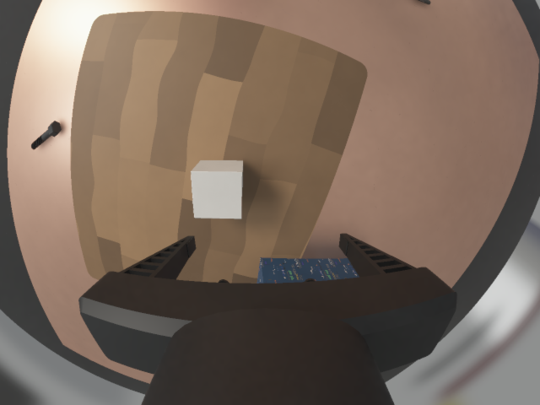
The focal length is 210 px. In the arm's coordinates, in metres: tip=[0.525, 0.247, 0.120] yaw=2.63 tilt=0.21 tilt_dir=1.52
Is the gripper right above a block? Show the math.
Block: pixel (218, 189)
Going straight down, the gripper lands at: (258, 188)
Error right in the image ≈ -0.041 m
Error up in the image ≈ 0.018 m
Image right, in the arm's axes = (cos(yaw), sin(yaw)) = (cos(2.63), sin(2.63)) = (-0.872, 0.490)
Image up, in the arm's axes = (-sin(yaw), cos(yaw)) = (-0.490, -0.872)
Move = error right × image right + error up × image up = -0.041 × (-0.872, 0.490) + 0.018 × (-0.490, -0.872) = (0.027, -0.036) m
Target = tip + move = (0.525, 0.247) + (0.027, -0.036) = (0.552, 0.211) m
Length of the move = √(0.027² + (-0.036)²) = 0.045 m
Lined up (within 0.02 m)? 0.045 ≥ 0.02, so no
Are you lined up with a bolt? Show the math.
Bolt: pixel (51, 131)
Going straight down, the gripper lands at: (258, 188)
Error right in the image ≈ -0.282 m
Error up in the image ≈ 0.111 m
Image right, in the arm's axes = (cos(yaw), sin(yaw)) = (cos(2.63), sin(2.63)) = (-0.872, 0.490)
Image up, in the arm's axes = (-sin(yaw), cos(yaw)) = (-0.490, -0.872)
Move = error right × image right + error up × image up = -0.282 × (-0.872, 0.490) + 0.111 × (-0.490, -0.872) = (0.192, -0.235) m
Target = tip + move = (0.525, 0.247) + (0.192, -0.235) = (0.717, 0.012) m
Length of the move = √(0.192² + (-0.235)²) = 0.303 m
Lined up (within 0.02 m)? 0.303 ≥ 0.02, so no
